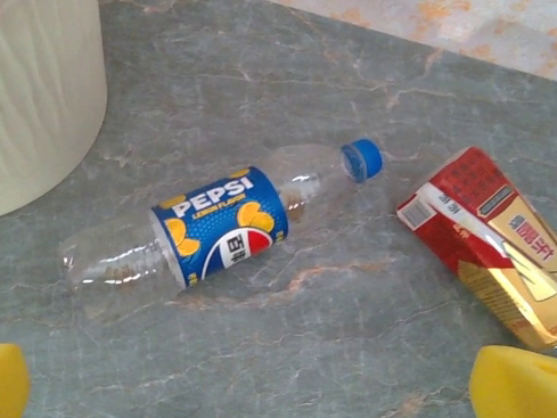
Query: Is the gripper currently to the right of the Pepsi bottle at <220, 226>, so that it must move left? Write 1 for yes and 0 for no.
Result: 1
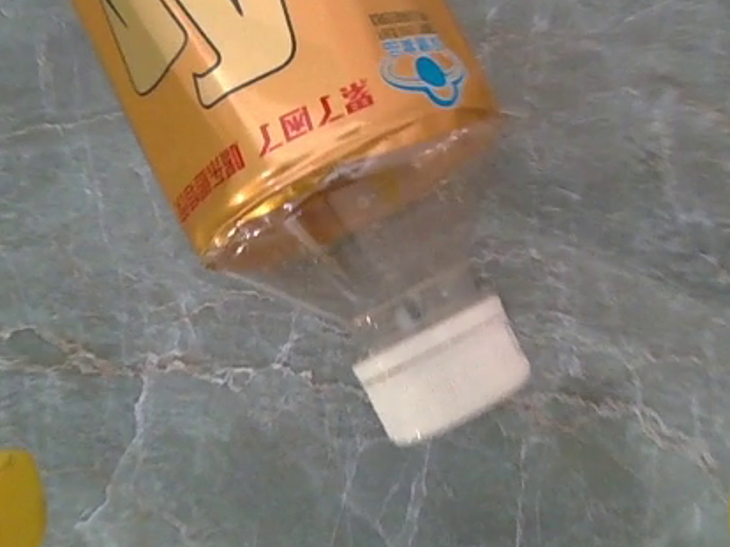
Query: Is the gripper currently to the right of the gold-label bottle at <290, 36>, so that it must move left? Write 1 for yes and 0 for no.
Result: 1
